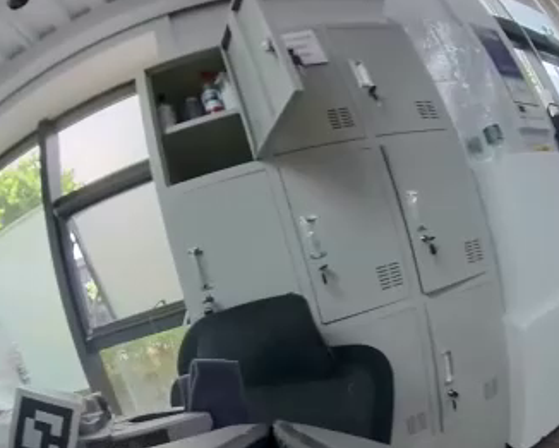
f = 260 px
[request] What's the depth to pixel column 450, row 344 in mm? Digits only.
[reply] 619
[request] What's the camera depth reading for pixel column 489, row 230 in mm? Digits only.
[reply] 701
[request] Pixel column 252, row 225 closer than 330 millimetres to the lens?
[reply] No.
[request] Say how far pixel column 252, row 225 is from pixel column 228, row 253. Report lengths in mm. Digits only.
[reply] 91
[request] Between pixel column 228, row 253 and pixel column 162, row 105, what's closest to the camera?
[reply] pixel column 228, row 253
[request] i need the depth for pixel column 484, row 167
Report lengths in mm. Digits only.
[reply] 724
